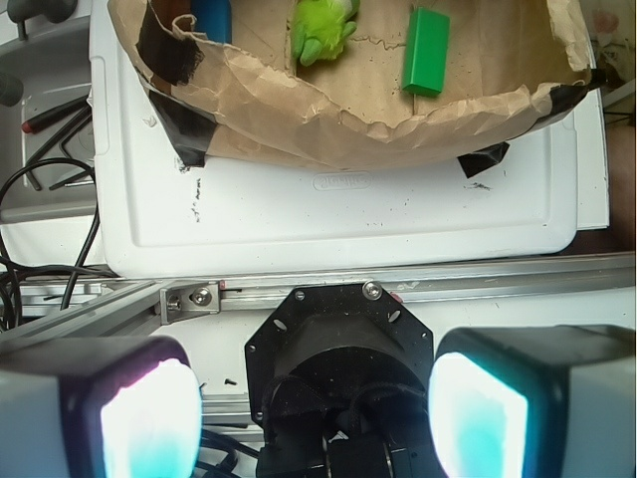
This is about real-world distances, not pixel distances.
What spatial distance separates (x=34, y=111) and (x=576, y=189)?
51.1cm

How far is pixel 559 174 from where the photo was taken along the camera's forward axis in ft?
0.901

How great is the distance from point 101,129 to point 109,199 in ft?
0.197

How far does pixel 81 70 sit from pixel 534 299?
1.519 feet

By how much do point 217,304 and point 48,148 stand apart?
0.222 meters

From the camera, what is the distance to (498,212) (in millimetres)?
276

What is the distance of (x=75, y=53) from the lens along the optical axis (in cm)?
28.3

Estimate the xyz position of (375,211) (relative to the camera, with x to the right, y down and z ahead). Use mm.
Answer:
(61, -27, 274)

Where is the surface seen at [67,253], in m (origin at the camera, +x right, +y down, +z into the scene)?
(-0.213, 0.009, 0.286)

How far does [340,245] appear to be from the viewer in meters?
0.271

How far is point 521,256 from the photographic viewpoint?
279 mm

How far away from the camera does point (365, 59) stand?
264 millimetres

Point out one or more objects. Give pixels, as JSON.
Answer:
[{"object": "green block", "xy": [428, 53]}, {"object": "metal rail", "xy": [399, 290]}]

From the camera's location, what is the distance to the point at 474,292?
0.896ft

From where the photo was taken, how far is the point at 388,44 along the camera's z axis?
0.264 metres
